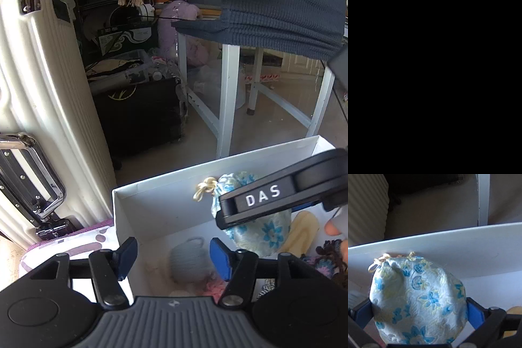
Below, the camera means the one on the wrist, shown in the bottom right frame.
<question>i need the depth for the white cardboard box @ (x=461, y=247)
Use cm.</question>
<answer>Approximately 16.1 centimeters.</answer>
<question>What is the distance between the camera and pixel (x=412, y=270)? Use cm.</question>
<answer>Depth: 12.3 centimeters.</answer>
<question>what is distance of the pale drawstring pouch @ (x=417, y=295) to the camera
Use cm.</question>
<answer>Somewhere near 12.0 centimeters.</answer>
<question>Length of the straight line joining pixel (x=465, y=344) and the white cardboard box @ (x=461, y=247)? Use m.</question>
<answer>Around 0.113 meters, point to point.</answer>
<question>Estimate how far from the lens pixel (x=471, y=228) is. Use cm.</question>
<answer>I'd say 13.8 centimeters.</answer>
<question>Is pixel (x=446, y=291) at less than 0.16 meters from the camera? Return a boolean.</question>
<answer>true</answer>
